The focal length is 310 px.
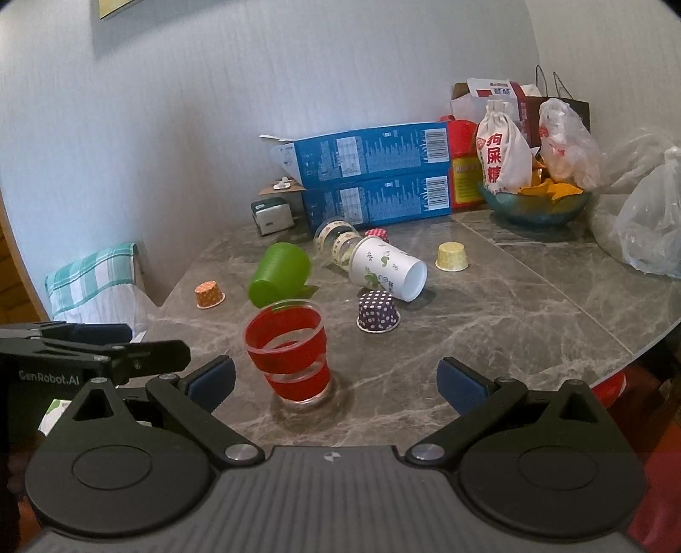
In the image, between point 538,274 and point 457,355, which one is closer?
point 457,355

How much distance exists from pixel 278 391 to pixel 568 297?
0.343 meters

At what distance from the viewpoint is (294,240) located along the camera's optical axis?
2.206 ft

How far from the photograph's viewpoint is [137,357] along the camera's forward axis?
135mm

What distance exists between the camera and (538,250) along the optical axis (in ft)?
1.399

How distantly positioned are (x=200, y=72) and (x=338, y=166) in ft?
1.710

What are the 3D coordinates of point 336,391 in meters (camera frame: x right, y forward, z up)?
(0.001, 0.275, -0.098)

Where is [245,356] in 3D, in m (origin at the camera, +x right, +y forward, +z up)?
(-0.102, 0.342, -0.083)

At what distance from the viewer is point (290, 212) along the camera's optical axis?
2.433 feet

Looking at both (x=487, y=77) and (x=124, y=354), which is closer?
(x=124, y=354)

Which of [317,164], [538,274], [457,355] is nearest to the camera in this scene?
[457,355]

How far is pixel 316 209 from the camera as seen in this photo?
627 millimetres

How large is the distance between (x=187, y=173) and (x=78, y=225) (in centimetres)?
45.9

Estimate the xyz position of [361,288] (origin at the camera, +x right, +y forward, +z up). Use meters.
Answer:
(0.035, 0.432, -0.008)

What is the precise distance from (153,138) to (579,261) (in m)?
1.027

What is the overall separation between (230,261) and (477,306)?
483 mm

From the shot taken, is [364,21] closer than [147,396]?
No

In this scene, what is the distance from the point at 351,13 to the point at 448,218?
2.090 ft

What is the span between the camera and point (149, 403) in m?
0.075

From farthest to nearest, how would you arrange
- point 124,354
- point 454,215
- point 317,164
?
point 454,215 → point 317,164 → point 124,354

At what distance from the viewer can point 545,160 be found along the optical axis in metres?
0.469

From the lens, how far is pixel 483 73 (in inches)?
28.90

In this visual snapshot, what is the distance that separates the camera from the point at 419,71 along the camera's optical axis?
28.73 inches
